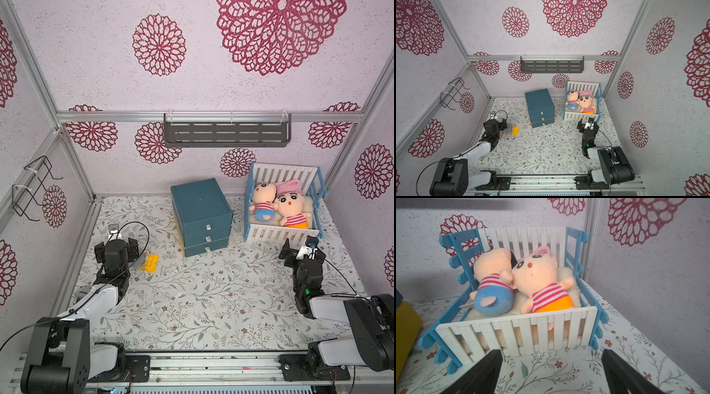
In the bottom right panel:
the white-and-blue slatted toy crib located at [515, 321] distance (gripper tips):
11.4 centimeters
